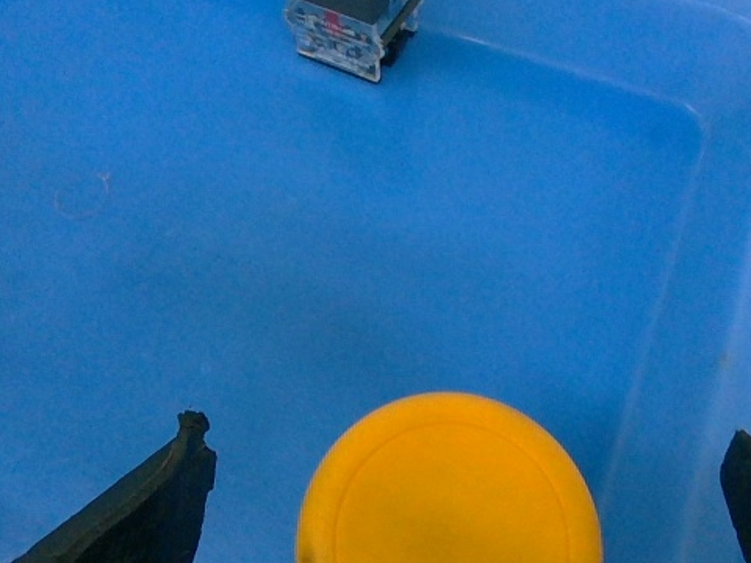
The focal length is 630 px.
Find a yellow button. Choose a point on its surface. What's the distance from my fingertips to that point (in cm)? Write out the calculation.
Where the fingertips would meet: at (463, 452), depth ~ 10.1 cm
Yellow button: at (449, 532), depth ~ 7.6 cm
Forward = object depth - fingertip depth = 7.6 - 10.1 = -2.5 cm
Right of the fingertips ~ -0.4 cm
Down from the fingertips ~ 0.4 cm
Distance = sqrt(forward**2 + right**2 + down**2) = sqrt((-2.5)**2 + (-0.4)**2 + 0.4**2) = 2.6 cm
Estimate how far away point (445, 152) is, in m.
0.19
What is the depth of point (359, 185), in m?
0.19
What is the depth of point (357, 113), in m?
0.20
